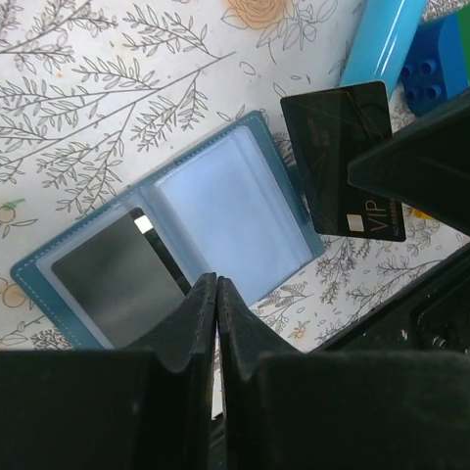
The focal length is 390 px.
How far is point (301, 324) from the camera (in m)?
0.273
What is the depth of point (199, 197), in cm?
21.0
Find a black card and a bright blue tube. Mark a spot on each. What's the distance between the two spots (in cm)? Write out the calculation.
Black card: pixel (336, 124), depth ≈ 18.6 cm
Bright blue tube: pixel (390, 22), depth ≈ 21.7 cm
Difference in the image plane ≈ 8.0 cm
Depth difference = 21.7 - 18.6 = 3.1 cm
Straight-line distance = sqrt(difference in the image plane^2 + depth difference^2) = sqrt(8.0^2 + 3.1^2) = 8.6 cm
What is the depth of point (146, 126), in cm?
20.3
